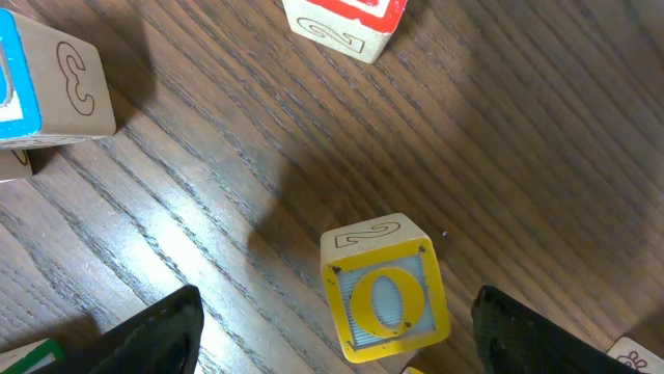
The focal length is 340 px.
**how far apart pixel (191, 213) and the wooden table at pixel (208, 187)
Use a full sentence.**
A straight line from pixel (191, 213) to the wooden table at pixel (208, 187) would be 1.1 cm long.

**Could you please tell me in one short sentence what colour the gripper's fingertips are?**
The gripper's fingertips are black.

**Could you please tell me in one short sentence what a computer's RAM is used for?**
RAM temporarily holds the data and programs a computer is currently using.

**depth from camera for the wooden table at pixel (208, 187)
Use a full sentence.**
The image puts the wooden table at pixel (208, 187) at a depth of 11.4 cm.

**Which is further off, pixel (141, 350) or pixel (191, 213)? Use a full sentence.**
Comparing pixel (191, 213) and pixel (141, 350), the more distant object is pixel (191, 213).

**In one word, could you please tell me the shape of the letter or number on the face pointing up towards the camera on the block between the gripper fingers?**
Oval

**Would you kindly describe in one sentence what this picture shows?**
Several toy blocks marked with letters or numbers lie on a wood-grain surface, with two gripper fingertips reaching in from the bottom edge on either side of one of them.

